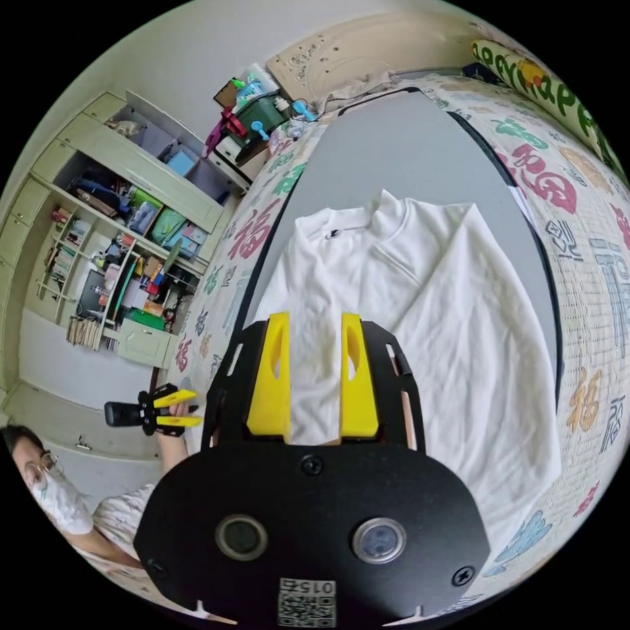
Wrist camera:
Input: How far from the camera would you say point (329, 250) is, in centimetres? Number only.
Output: 44.2
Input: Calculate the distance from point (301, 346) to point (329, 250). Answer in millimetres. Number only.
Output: 232
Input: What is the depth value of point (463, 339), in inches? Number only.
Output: 8.9
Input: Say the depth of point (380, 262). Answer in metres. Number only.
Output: 0.360
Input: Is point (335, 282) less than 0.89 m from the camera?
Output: yes
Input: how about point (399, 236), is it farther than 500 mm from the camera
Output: no
